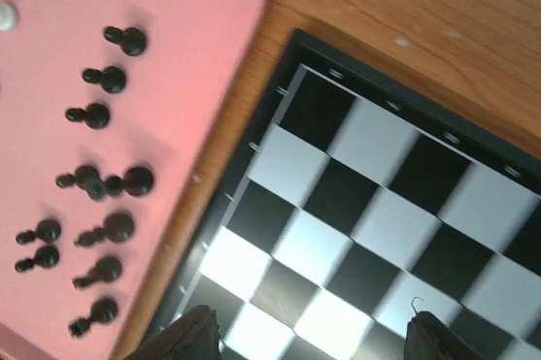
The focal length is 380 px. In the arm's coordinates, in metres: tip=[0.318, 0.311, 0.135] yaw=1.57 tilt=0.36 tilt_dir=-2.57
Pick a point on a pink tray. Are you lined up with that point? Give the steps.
Pink tray: pixel (197, 11)
Where the gripper would land: (357, 233)
Offset right in the image ≈ -0.091 m
Offset up in the image ≈ 0.117 m
Image right, in the arm's axes = (cos(yaw), sin(yaw)) = (cos(1.57), sin(1.57)) = (0.001, 1.000)
Image up, in the arm's axes = (-sin(yaw), cos(yaw)) = (-1.000, 0.001)
Move = offset right * image right + offset up * image up = -0.091 * (0.001, 1.000) + 0.117 * (-1.000, 0.001) = (-0.117, -0.091) m
Goal = tip + move = (0.318, 0.311) + (-0.117, -0.091) = (0.201, 0.220) m
Distance to move = sqrt((-0.117)^2 + (-0.091)^2) = 0.148 m
Lined up (within 0.02 m)? 0.148 >= 0.02, so no
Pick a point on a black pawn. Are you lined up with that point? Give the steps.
Black pawn: pixel (104, 310)
Where the gripper would land: (357, 233)
Offset right in the image ≈ -0.162 m
Offset up in the image ≈ -0.062 m
Image right, in the arm's axes = (cos(yaw), sin(yaw)) = (cos(1.57), sin(1.57)) = (0.001, 1.000)
Image up, in the arm's axes = (-sin(yaw), cos(yaw)) = (-1.000, 0.001)
Move = offset right * image right + offset up * image up = -0.162 * (0.001, 1.000) + (-0.062) * (-1.000, 0.001) = (0.062, -0.162) m
Goal = tip + move = (0.318, 0.311) + (0.062, -0.162) = (0.380, 0.149) m
Distance to move = sqrt(0.062^2 + (-0.162)^2) = 0.173 m
Lined up (within 0.02 m)? 0.173 >= 0.02, so no
